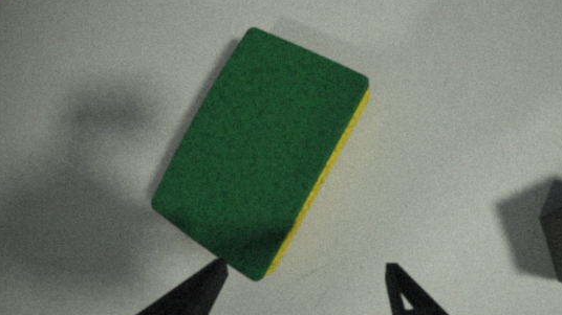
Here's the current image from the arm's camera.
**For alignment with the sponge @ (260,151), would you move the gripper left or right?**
left

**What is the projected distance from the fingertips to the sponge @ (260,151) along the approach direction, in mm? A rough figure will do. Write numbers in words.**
fifty-seven millimetres

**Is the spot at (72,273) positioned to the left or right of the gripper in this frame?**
left

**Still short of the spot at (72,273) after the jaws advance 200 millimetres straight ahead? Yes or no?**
no

